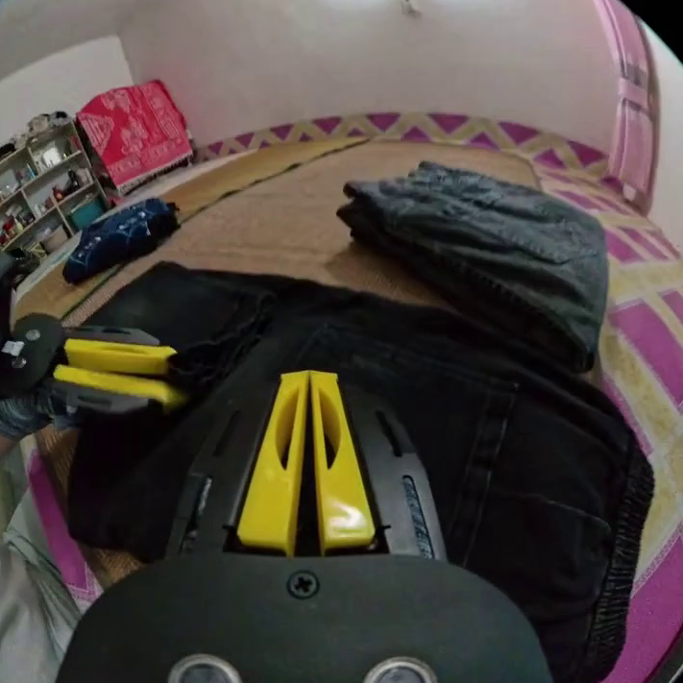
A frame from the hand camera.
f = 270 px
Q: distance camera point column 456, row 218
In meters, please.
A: 0.280 meters.
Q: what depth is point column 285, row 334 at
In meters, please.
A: 0.260 meters.
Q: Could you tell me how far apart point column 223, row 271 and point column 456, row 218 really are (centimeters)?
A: 31.5 centimeters.
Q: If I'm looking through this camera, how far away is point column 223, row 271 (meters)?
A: 0.371 meters.
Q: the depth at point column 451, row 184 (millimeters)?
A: 354 millimeters.
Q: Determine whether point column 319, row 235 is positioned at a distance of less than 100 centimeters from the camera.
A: Yes.
